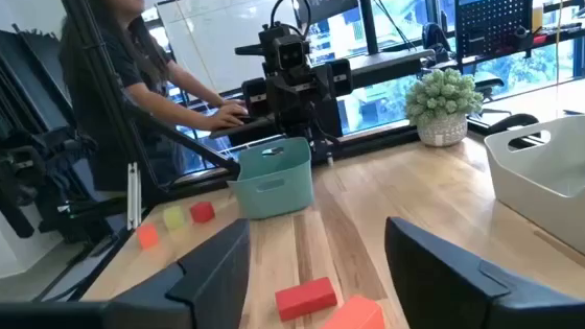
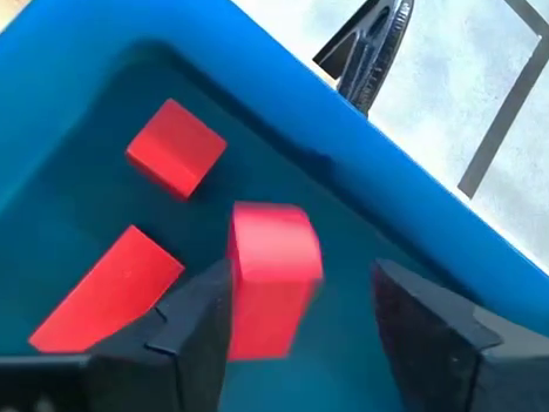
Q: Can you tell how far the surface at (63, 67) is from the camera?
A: 14.5 centimetres.
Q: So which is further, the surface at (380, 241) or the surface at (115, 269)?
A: The surface at (380, 241).
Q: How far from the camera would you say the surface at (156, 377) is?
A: 5.2 centimetres.
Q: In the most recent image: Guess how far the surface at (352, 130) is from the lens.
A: 15.2 centimetres.
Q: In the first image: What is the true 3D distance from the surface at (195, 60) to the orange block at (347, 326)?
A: 306.8 centimetres.
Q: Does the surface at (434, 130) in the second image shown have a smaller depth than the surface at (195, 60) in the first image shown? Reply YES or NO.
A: YES.
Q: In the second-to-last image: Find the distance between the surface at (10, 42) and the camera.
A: 232.8 centimetres.
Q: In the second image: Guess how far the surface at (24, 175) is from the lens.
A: 16.2 centimetres.
